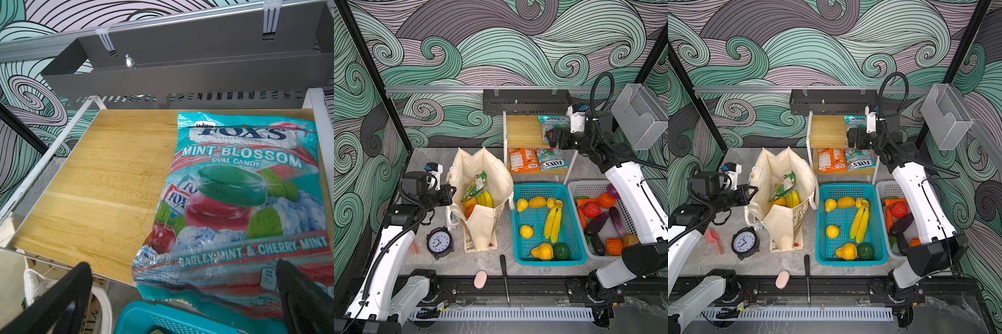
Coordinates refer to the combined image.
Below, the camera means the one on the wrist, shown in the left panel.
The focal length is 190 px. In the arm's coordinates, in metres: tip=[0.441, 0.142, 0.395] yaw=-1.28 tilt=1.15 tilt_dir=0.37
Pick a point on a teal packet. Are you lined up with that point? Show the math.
Teal packet: at (240, 202)
Going straight down, the gripper lands at: (188, 281)
Error right in the picture ≈ 0.040 m
Error up in the picture ≈ 0.041 m
Picture right, in the arm's axes = (cos(yaw), sin(yaw)) = (cos(-1.28), sin(-1.28)) = (0.287, -0.958)
Picture up, in the arm's axes = (-sin(yaw), cos(yaw)) = (0.958, 0.287)
Move = error right * picture right + error up * picture up = 0.040 * (0.287, -0.958) + 0.041 * (0.958, 0.287) = (0.051, -0.027) m
Goal = tip + move = (0.441, 0.142) + (0.051, -0.027) = (0.492, 0.115) m
Length of the move = sqrt(0.051^2 + (-0.027)^2) = 0.058 m
Lined up (within 0.02 m)? 0.058 >= 0.02, so no
